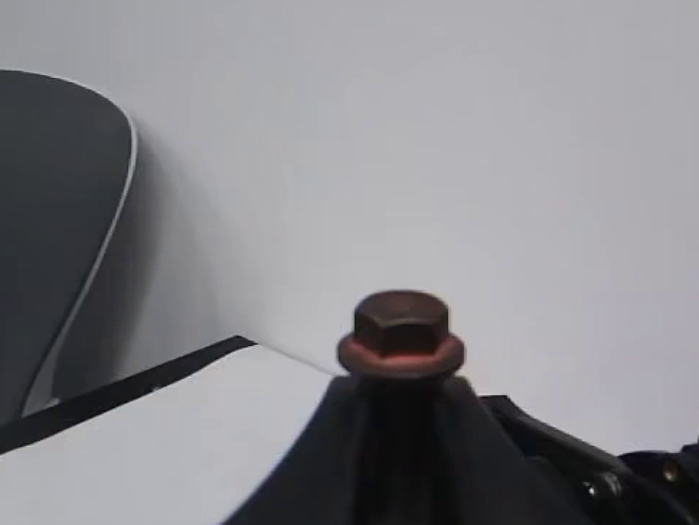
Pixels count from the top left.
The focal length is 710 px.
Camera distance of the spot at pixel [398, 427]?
0.107 meters
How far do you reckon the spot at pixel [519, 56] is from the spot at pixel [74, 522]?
0.520 meters
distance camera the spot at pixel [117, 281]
1.015 meters
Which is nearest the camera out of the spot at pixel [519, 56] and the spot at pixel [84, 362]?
The spot at pixel [519, 56]
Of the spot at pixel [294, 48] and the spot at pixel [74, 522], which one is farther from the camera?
The spot at pixel [294, 48]
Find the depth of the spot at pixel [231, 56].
0.811 meters
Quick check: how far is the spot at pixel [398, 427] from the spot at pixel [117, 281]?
0.966 meters
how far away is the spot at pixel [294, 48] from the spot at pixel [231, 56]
0.091 meters
